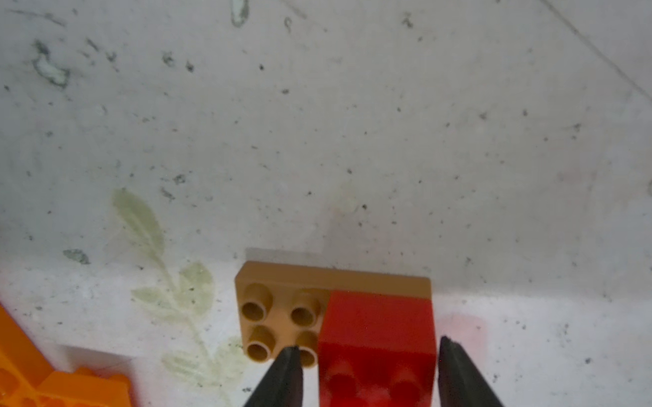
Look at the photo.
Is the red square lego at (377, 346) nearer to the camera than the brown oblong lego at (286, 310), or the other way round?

the red square lego

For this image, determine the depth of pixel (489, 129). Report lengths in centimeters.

8.7 cm

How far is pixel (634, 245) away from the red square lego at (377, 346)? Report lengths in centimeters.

8.2 cm

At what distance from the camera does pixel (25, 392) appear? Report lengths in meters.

0.163 m

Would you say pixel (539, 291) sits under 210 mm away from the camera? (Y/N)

Y

